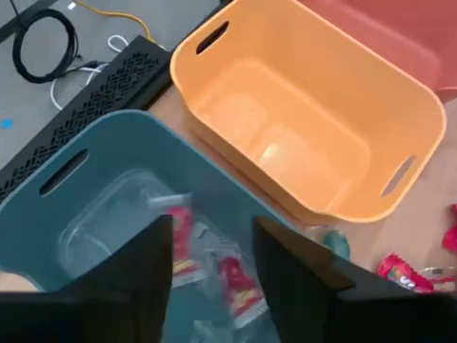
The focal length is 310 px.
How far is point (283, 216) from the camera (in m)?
0.28
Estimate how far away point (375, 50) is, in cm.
36.0
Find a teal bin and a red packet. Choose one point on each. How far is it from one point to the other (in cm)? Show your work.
Teal bin: at (75, 211), depth ≈ 26.3 cm
Red packet: at (244, 295), depth ≈ 24.9 cm
Offset across the image ≈ 15.7 cm
Depth offset = 26.3 - 24.9 = 1.4 cm
Straight-line distance = √(offset across the image² + depth offset²) = √(15.7² + 1.4²) = 15.8 cm
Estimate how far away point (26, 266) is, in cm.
21.1
